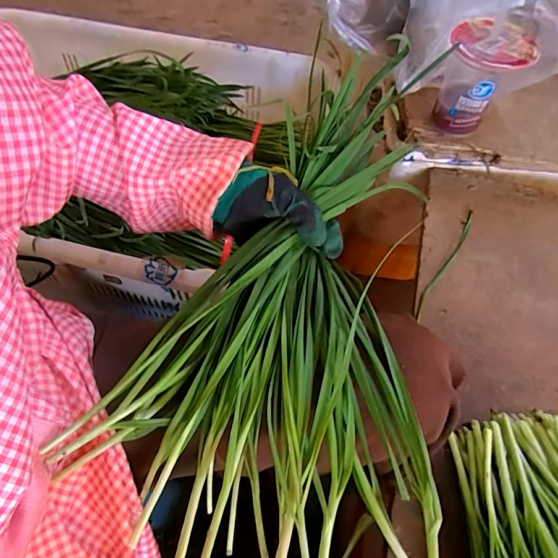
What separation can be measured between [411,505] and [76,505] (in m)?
0.307

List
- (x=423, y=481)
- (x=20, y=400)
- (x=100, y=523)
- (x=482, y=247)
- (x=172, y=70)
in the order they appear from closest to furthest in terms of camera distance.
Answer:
(x=20, y=400), (x=423, y=481), (x=100, y=523), (x=482, y=247), (x=172, y=70)

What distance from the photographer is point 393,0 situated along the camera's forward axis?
58.4 cm

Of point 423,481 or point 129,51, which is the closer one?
point 423,481

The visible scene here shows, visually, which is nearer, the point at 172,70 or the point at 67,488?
the point at 67,488

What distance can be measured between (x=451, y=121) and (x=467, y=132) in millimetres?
27

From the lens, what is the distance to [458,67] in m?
0.539

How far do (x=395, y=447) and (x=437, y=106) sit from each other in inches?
16.44

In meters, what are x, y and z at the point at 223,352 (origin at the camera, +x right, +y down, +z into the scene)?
(-0.047, 0.062, 0.320)

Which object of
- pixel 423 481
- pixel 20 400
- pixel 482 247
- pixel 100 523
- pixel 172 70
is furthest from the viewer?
pixel 172 70

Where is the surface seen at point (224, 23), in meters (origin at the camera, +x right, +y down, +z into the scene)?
(-0.201, -0.878, 1.473)

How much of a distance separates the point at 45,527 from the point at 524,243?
0.608 m

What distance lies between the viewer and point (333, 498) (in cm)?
28.5

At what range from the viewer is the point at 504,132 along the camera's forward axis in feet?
1.833

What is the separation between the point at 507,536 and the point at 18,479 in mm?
373

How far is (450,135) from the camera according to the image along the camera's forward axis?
0.528 metres

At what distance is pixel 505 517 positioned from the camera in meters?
0.332

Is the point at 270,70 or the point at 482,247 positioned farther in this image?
the point at 270,70

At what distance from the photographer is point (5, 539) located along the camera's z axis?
253 mm

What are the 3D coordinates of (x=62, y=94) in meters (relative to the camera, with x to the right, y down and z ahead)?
(-0.180, -0.150, 0.329)

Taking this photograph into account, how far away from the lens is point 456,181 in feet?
1.979

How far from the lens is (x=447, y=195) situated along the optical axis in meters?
0.590

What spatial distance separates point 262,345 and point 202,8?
1.531 metres
